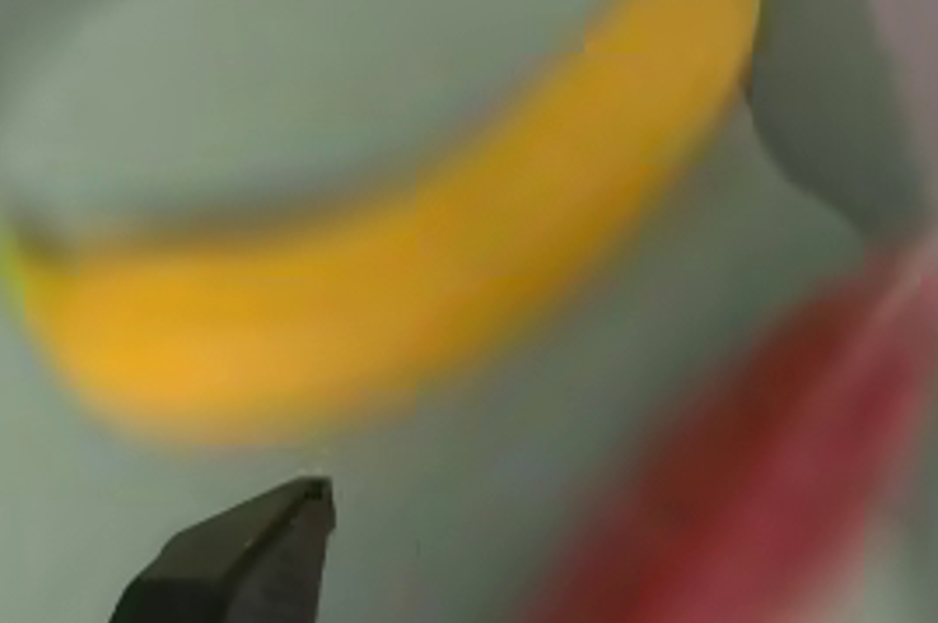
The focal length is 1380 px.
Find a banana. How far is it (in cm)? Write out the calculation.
Location: (225, 337)
Edges: (59, 377), (737, 92)
Size in the image = sqrt((737 - 59)**2 + (377 - 92)**2) = 735 px
Real size ~ 13.9 cm
Depth = focal length * real size / size in the image = 1380 * 13.9 / 735 = 26.1 cm
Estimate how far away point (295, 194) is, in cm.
27.2
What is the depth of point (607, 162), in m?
0.246
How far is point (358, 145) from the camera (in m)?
0.273
